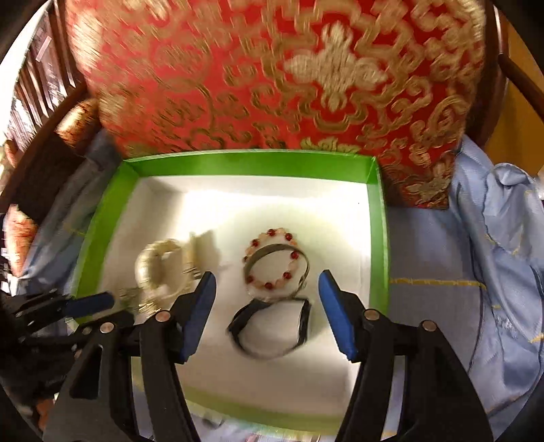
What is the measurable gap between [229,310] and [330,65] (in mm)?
211

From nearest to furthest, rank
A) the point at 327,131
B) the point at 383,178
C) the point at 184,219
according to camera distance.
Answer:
1. the point at 327,131
2. the point at 383,178
3. the point at 184,219

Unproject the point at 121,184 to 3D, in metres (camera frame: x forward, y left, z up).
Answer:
(0.205, 0.178, 0.044)

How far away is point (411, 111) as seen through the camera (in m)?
0.103

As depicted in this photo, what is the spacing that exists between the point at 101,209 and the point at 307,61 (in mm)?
240

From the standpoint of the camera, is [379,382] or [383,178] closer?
[379,382]

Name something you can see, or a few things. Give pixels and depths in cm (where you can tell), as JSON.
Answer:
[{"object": "white watch", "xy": [163, 269], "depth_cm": 20.1}, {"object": "black band", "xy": [272, 326]}, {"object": "bead bracelet", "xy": [272, 258]}]

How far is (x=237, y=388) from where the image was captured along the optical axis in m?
0.145

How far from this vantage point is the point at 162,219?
244 millimetres

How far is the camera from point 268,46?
0.094 m

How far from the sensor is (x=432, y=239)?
0.178 meters

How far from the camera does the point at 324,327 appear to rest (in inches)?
6.35

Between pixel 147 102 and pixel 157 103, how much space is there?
0.58 inches

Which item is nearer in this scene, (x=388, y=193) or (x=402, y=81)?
(x=402, y=81)

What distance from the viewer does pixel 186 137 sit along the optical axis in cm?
17.8

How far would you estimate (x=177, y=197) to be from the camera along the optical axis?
0.835 feet

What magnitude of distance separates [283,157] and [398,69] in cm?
11.6

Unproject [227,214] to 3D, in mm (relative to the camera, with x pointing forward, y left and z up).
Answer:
(230, 46, 8)
